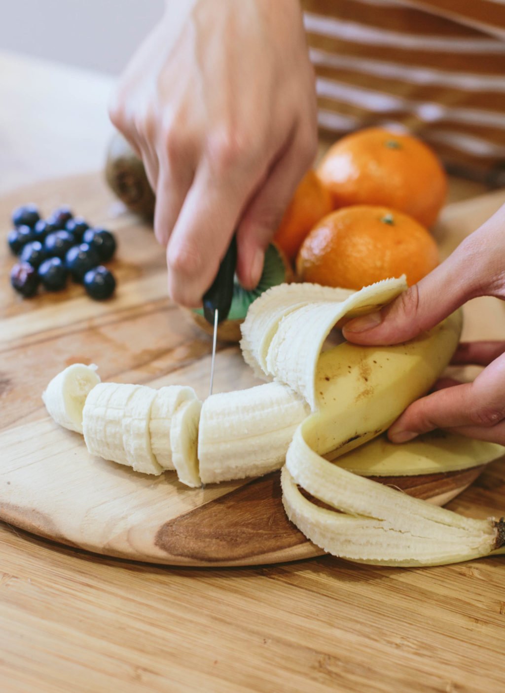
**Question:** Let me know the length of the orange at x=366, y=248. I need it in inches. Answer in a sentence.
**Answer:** Taking its longest dimension, the orange at x=366, y=248 measures about 2.6 inches.

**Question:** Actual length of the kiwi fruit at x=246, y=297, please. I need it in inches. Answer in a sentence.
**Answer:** The estimate for the length of the kiwi fruit at x=246, y=297 is 2.1 inches.

